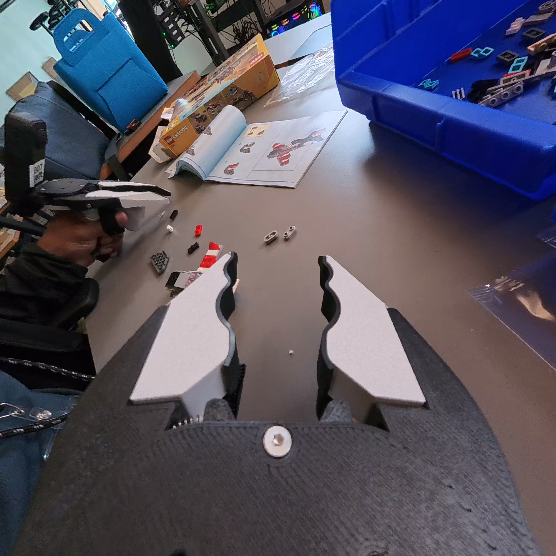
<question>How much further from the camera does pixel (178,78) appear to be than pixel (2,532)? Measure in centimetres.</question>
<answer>Around 97.0 cm.</answer>
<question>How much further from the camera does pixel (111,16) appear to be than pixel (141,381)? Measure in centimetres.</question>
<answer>Around 79.2 cm.</answer>
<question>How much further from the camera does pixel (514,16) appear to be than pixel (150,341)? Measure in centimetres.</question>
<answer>Around 14.9 cm.</answer>
